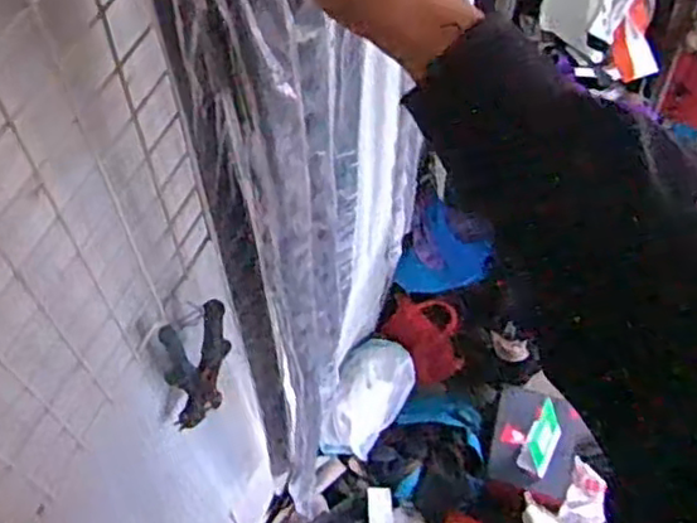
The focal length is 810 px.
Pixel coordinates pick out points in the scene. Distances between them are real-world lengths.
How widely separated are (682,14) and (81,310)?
2197 millimetres

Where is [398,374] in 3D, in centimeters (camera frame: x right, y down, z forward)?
(11.5, 26.3, 190.2)

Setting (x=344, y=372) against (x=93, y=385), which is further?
(x=344, y=372)

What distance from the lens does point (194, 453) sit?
121.0cm

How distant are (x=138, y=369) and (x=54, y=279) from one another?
0.229 m

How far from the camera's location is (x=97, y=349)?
718mm

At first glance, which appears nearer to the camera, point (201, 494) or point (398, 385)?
point (201, 494)

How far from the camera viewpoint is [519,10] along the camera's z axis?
1881mm

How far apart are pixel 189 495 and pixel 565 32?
4.312 feet

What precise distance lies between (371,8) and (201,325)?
561 mm

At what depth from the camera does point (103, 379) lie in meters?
0.733

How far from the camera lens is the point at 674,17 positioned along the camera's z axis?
2387mm

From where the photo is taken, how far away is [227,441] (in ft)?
4.444

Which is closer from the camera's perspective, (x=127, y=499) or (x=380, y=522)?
(x=127, y=499)

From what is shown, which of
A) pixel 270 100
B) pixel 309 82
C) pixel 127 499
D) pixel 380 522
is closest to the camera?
pixel 270 100

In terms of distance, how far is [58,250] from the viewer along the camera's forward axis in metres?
0.633

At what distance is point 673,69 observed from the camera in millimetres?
2495

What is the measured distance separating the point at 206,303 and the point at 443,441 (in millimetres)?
1094

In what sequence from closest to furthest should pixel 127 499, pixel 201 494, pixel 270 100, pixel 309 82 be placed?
pixel 270 100
pixel 309 82
pixel 127 499
pixel 201 494

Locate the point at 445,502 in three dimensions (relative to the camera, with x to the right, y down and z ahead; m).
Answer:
(0.205, 0.513, 1.768)

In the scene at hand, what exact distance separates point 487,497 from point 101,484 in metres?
1.058

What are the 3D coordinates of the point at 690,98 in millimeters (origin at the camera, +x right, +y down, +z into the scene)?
(1022, -489, 2483)

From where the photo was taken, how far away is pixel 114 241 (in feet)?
2.334
